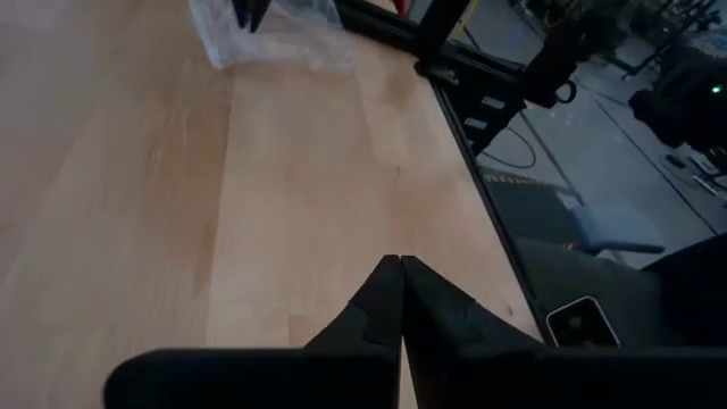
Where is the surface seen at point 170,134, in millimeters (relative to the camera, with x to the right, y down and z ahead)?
(-136, -51, 254)

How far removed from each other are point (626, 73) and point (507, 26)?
2420mm

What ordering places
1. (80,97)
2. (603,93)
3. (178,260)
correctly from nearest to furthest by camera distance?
(178,260), (80,97), (603,93)

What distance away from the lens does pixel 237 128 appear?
285 mm

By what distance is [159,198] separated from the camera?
0.726 feet

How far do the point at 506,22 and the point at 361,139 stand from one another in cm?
472.5

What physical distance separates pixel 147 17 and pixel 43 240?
235mm

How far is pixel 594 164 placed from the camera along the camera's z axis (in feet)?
9.184

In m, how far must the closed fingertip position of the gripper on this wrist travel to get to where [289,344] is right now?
0.119

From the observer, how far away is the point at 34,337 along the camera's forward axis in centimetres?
15.7

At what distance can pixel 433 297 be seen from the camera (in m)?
0.075

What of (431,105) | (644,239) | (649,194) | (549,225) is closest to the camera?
(431,105)

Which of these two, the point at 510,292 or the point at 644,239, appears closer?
the point at 510,292

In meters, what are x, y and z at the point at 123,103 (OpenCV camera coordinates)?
(-0.168, -0.072, 0.253)

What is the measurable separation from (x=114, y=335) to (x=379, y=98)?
1.084ft

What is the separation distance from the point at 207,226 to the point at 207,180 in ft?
0.124

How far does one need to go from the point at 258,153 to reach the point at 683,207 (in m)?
3.827

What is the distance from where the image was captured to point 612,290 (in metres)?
0.571

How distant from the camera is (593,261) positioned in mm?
606

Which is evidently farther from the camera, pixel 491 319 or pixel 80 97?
pixel 80 97

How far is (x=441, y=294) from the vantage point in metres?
0.076

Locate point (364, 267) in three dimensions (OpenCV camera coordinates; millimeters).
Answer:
(-1, 41, 255)

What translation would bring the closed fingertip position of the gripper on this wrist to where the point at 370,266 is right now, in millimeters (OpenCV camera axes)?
(-7, 22, 149)

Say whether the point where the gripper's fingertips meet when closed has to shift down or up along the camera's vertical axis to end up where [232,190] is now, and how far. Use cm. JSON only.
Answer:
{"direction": "up", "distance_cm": 3.1}

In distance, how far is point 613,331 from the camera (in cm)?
24.8

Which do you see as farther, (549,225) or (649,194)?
(649,194)

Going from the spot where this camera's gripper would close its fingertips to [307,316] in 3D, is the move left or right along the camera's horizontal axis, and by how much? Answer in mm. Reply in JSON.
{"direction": "left", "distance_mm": 45}
